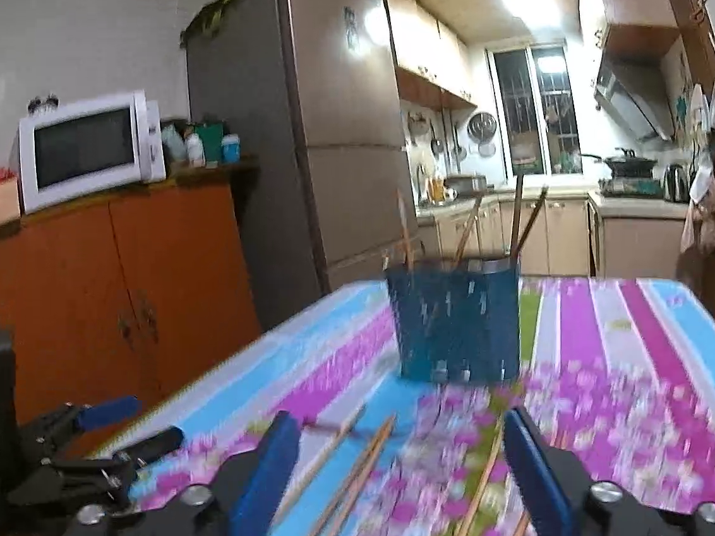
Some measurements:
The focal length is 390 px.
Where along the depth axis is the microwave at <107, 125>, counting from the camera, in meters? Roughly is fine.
0.64 meters
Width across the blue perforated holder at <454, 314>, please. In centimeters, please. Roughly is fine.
14 centimeters
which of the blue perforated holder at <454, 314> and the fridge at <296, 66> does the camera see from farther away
the fridge
